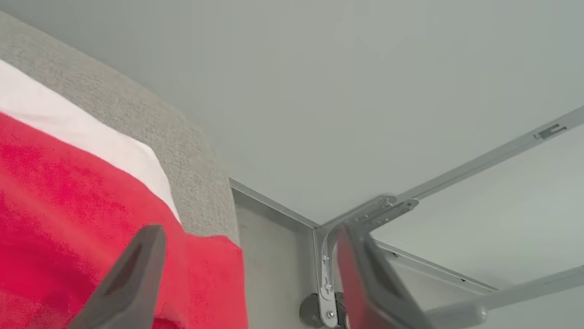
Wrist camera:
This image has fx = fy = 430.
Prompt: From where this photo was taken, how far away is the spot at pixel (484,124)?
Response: Maybe 71.8 centimetres.

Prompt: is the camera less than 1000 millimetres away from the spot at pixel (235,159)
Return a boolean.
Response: True

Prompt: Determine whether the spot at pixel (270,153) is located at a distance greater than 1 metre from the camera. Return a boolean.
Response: False

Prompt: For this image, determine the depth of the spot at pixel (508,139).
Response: The spot at pixel (508,139) sits about 74.4 centimetres away.

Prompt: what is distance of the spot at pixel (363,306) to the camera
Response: About 8.4 centimetres from the camera.

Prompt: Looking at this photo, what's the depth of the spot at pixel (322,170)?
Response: 79.8 centimetres from the camera.

